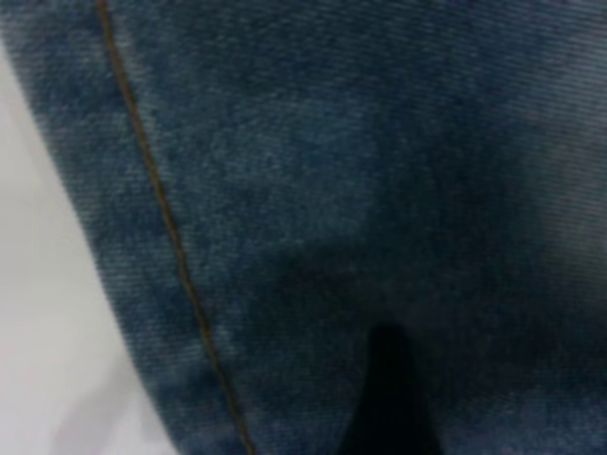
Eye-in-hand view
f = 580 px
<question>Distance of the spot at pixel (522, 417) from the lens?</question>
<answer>126 millimetres</answer>
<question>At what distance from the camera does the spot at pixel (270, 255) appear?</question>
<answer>121 millimetres</answer>
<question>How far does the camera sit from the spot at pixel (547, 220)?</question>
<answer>120 millimetres</answer>
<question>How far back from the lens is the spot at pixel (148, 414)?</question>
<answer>129 millimetres</answer>
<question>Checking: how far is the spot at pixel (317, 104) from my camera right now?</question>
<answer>114 millimetres</answer>
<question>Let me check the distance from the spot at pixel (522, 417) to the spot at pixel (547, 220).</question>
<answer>43 millimetres</answer>
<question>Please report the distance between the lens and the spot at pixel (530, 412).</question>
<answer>125 millimetres</answer>
